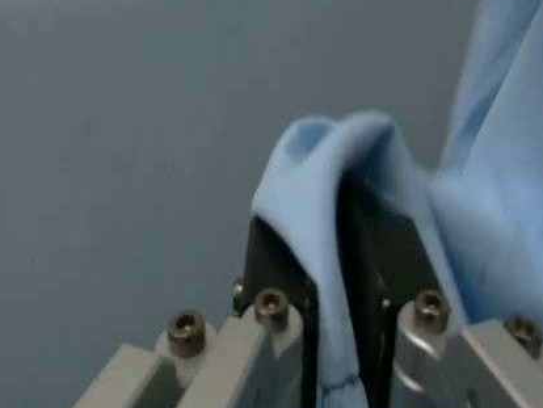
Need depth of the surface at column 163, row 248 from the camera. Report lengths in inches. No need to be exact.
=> Somewhere near 19 inches.
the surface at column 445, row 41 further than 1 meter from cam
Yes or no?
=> No
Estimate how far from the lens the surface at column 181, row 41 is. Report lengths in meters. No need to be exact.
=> It's 0.45 meters away.
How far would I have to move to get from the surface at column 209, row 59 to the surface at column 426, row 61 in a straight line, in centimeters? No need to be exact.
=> Roughly 28 centimeters in a straight line.
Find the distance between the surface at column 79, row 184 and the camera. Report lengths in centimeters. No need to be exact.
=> Around 45 centimeters.
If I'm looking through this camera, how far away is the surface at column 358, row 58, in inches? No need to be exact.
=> About 20 inches from the camera.
